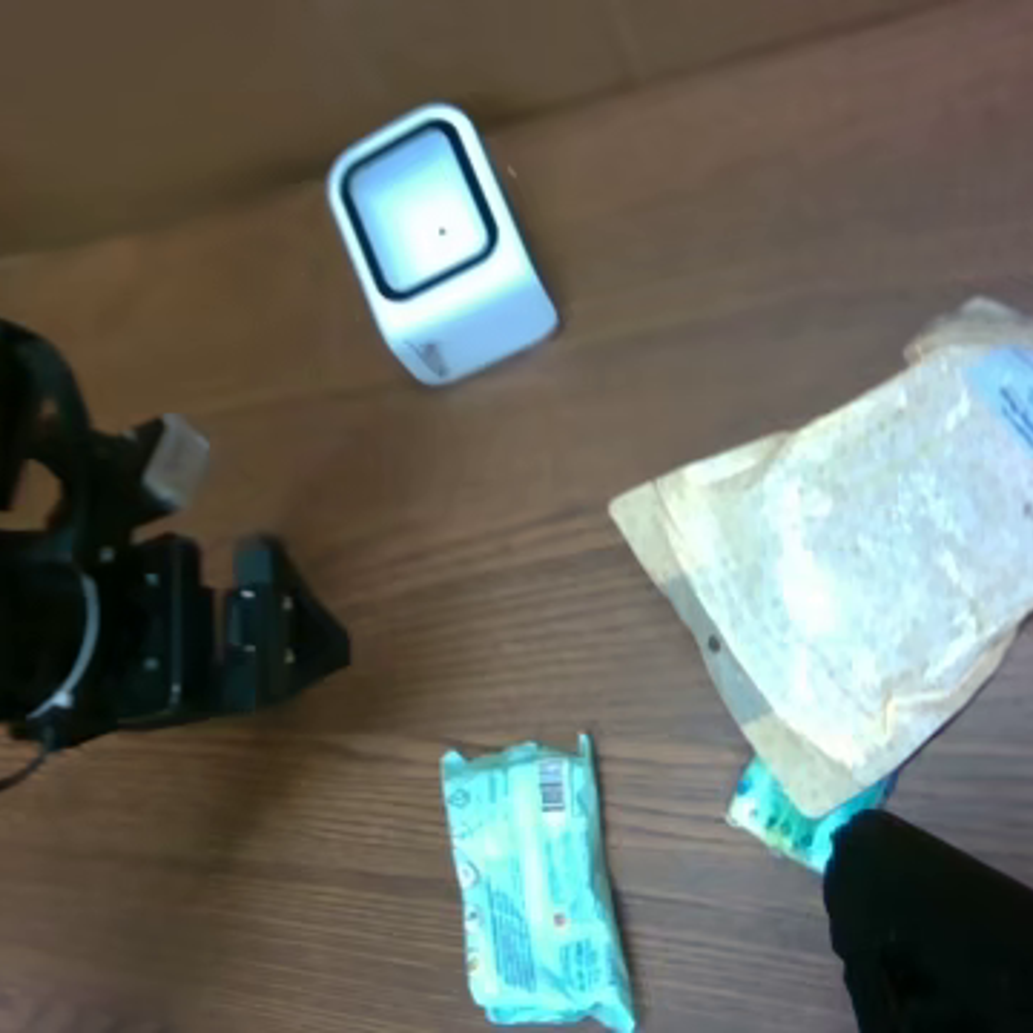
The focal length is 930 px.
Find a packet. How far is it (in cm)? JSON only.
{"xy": [543, 879], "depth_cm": 43.0}
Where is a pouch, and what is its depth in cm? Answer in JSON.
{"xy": [925, 560], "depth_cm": 37.5}
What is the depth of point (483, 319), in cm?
50.1
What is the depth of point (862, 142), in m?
0.476
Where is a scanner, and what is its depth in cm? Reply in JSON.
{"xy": [437, 245], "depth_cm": 49.3}
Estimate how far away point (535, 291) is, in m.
0.490
